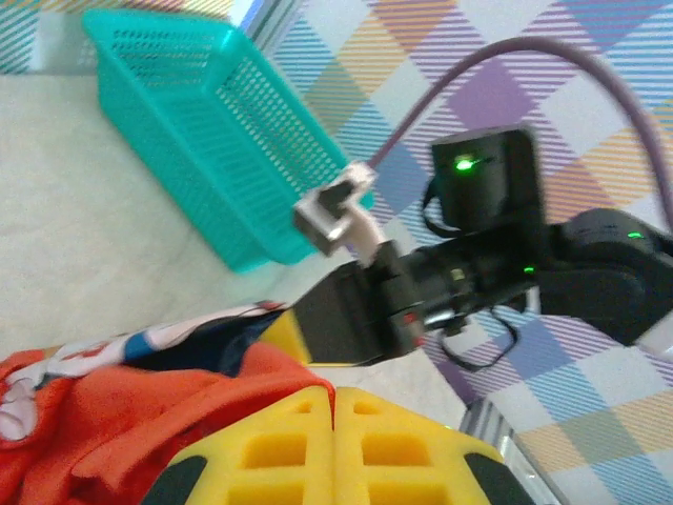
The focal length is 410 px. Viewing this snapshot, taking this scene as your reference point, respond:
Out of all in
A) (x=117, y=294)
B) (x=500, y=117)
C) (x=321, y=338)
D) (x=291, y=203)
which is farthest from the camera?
(x=291, y=203)

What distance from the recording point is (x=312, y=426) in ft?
0.23

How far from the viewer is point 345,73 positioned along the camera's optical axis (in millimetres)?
665

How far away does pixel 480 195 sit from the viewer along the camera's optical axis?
10.25 inches

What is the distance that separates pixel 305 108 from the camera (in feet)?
2.02

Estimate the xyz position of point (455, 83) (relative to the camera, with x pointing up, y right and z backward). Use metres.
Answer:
(0.244, 0.180, -0.589)

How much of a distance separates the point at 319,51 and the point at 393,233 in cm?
32.6

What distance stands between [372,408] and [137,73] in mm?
594

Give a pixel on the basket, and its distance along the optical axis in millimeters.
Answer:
[210,147], 601 millimeters

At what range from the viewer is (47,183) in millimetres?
417

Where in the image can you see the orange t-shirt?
(95, 421)

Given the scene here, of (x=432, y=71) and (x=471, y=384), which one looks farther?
(x=471, y=384)

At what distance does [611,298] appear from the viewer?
234mm

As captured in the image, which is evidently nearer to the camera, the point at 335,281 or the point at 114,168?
the point at 335,281

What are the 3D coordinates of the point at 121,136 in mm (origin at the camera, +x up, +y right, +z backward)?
(146, -259, -508)

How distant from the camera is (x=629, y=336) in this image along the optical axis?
0.804 ft

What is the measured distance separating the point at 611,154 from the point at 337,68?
1.367 feet

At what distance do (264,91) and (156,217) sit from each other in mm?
277

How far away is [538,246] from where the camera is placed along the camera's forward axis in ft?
0.84
